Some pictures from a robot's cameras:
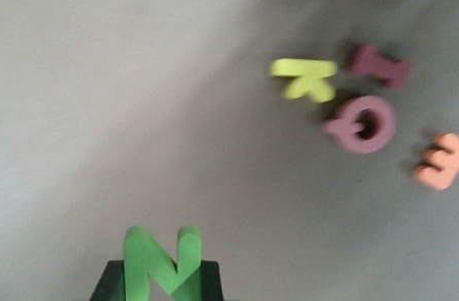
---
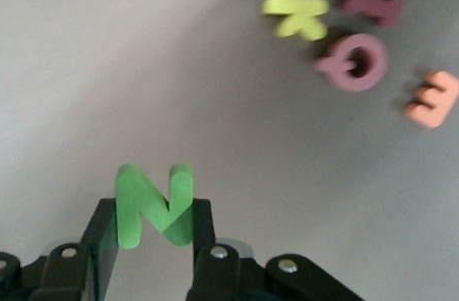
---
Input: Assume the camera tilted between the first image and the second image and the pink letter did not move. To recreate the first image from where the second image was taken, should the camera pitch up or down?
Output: up
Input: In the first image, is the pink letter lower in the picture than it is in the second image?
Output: yes
